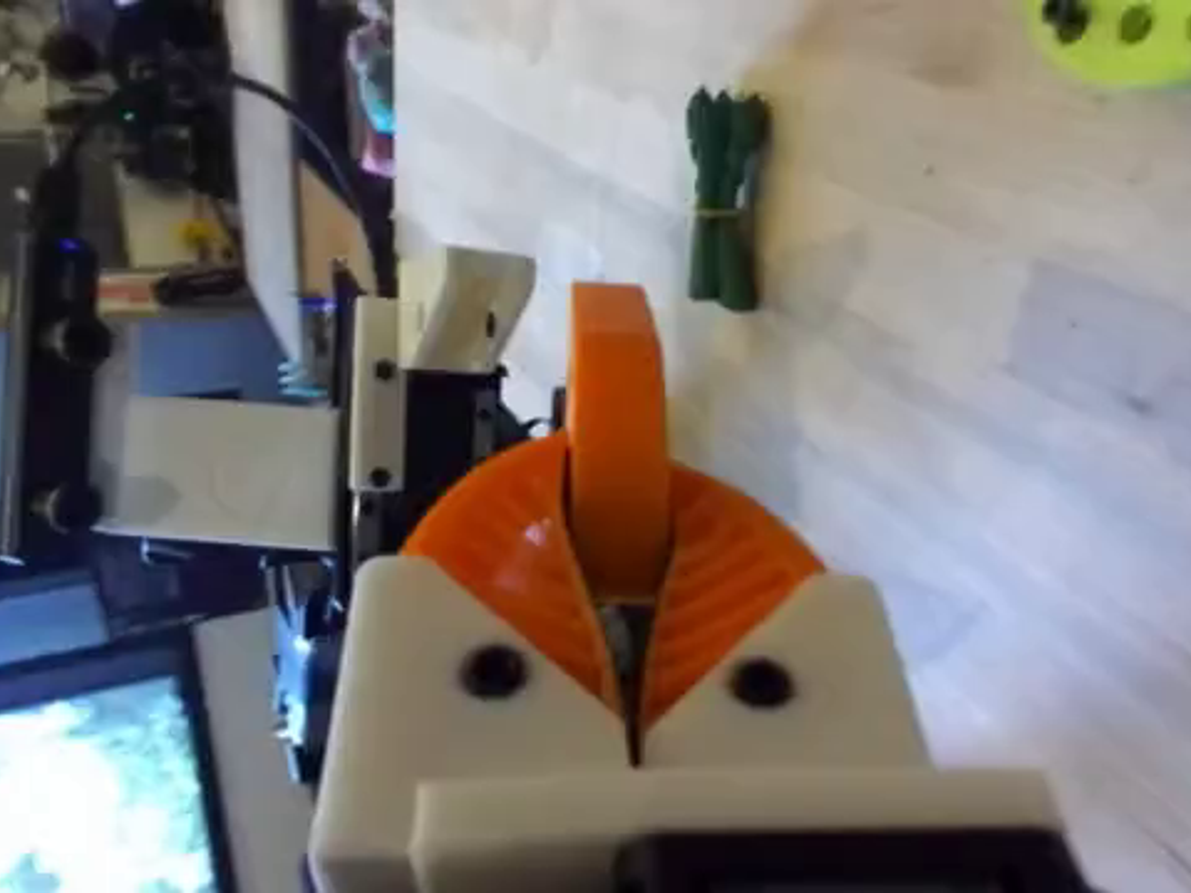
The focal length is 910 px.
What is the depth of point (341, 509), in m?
0.35
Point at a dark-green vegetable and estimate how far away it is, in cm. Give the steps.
Pixel: (723, 197)
Edges: (728, 93), (728, 308)
Size in pixels = 308 - 93 = 215 px
Physical size ≈ 9.5 cm
Depth = focal length · physical size / size in pixels = 910 · 9.5 / 215 = 40.2 cm
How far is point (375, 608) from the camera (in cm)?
15.4
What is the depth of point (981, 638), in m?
0.33
